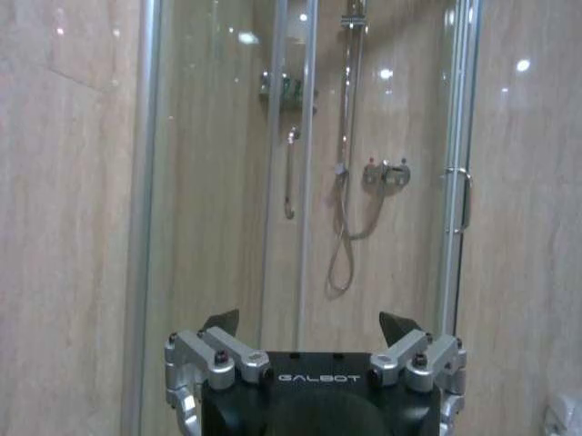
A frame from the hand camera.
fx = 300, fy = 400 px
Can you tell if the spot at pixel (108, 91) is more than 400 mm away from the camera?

yes

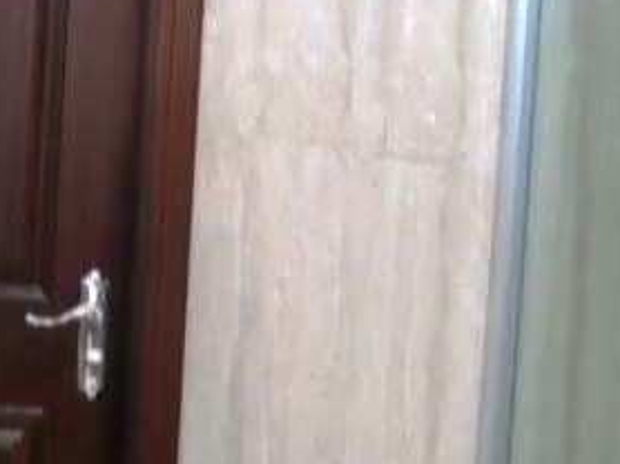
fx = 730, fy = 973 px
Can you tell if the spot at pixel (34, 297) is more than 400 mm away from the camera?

yes

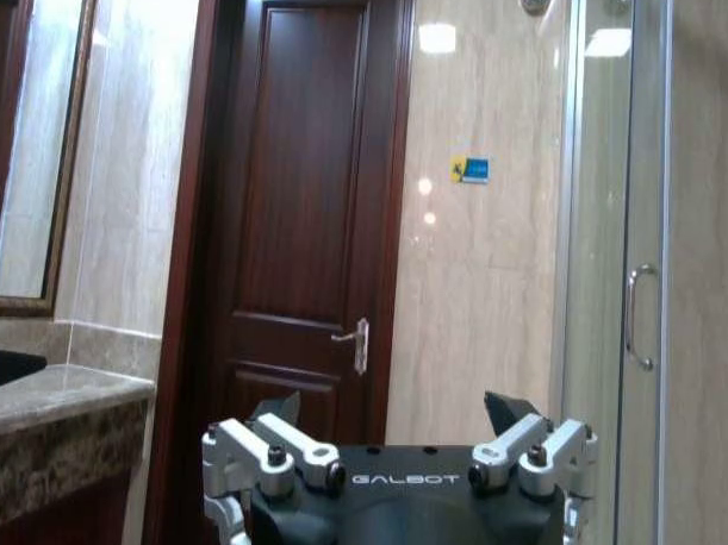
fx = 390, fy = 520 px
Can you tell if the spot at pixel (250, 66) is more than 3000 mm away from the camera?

no

